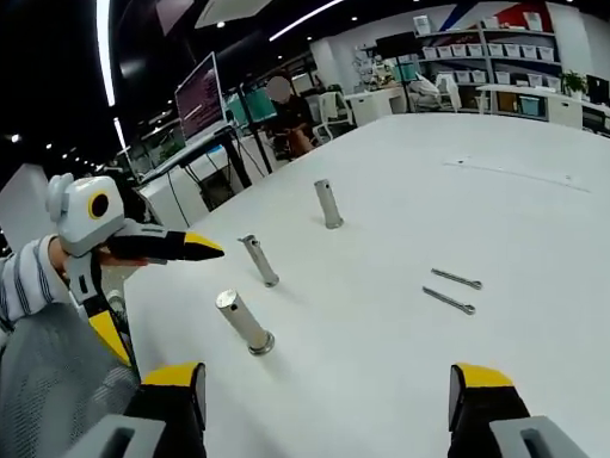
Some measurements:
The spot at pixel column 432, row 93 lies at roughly 3.139 metres from the camera.
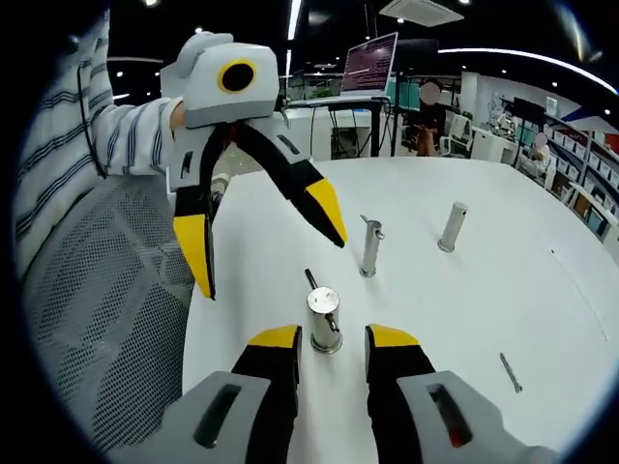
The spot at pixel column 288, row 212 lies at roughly 0.320 metres from the camera.
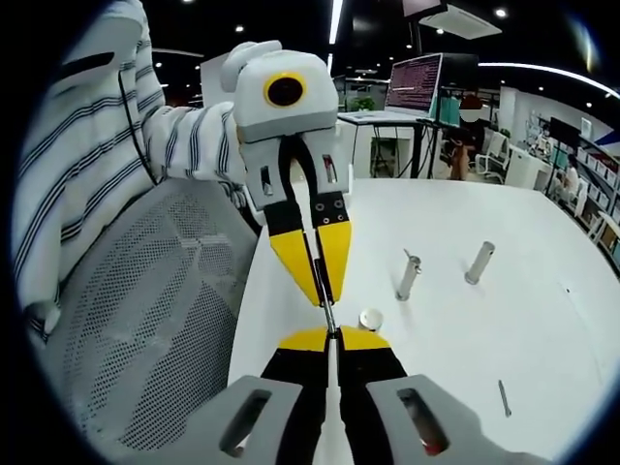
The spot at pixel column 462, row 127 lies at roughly 1.424 metres from the camera.
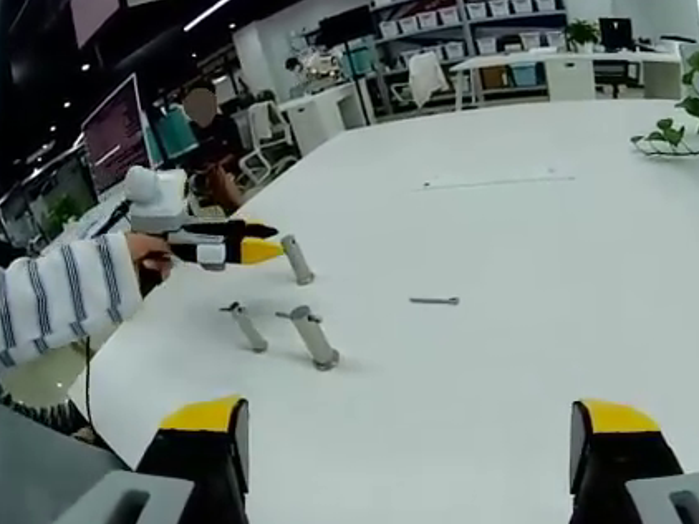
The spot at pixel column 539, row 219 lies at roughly 0.404 metres from the camera.
